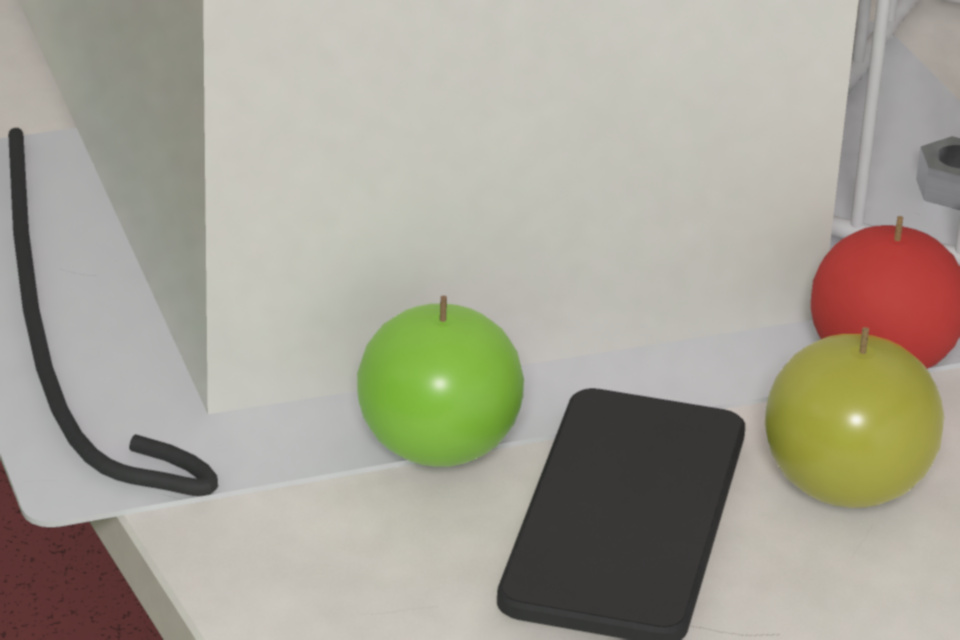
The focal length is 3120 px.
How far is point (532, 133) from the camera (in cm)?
119.0
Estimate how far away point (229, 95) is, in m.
1.138
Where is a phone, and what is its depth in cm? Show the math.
Pixel: (623, 517)
Edge pixels: (535, 489), (713, 541)
Size in pixels = √((713 - 535)² + (541 - 489)²) = 185 px
Real size ≈ 7.0 cm
Distance from the camera = focal length · real size / size in pixels = 3120 · 7.0 / 185 = 118.1 cm
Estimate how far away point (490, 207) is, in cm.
120.2
